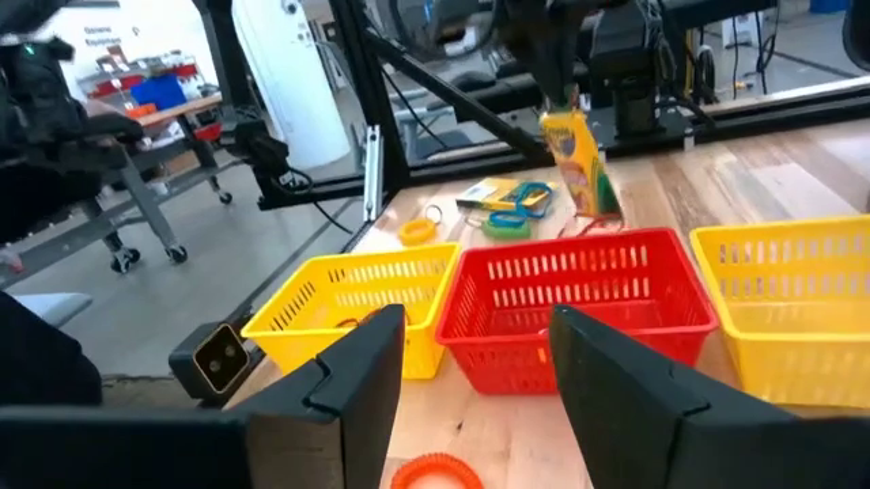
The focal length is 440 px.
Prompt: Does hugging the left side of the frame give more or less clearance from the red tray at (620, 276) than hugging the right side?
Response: more

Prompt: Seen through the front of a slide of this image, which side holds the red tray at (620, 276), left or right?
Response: right

